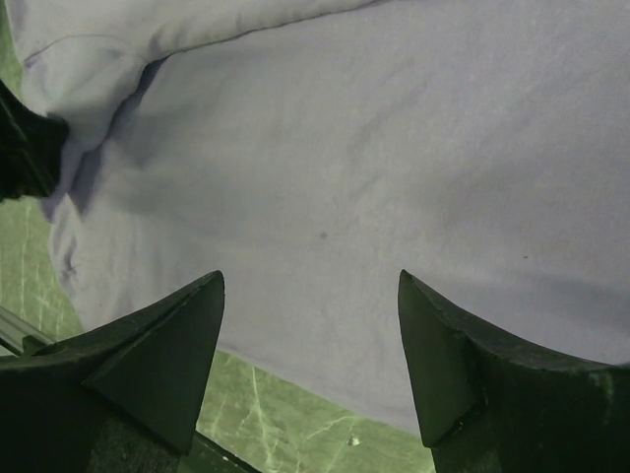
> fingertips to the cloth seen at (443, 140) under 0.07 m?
no
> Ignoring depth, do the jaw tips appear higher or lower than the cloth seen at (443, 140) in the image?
lower
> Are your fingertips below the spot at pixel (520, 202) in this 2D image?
yes
